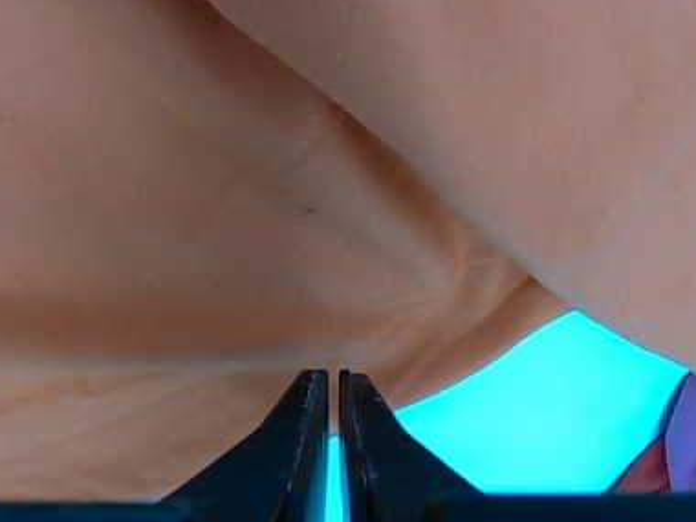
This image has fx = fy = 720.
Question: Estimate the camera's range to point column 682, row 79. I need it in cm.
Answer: 15.5 cm

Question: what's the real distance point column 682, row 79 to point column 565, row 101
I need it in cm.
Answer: 3.3 cm

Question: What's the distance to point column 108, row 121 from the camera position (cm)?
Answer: 11.2 cm

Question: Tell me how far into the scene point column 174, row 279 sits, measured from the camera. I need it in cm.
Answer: 13.7 cm

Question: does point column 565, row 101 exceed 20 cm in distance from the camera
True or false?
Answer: false

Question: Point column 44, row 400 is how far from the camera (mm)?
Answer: 141 mm

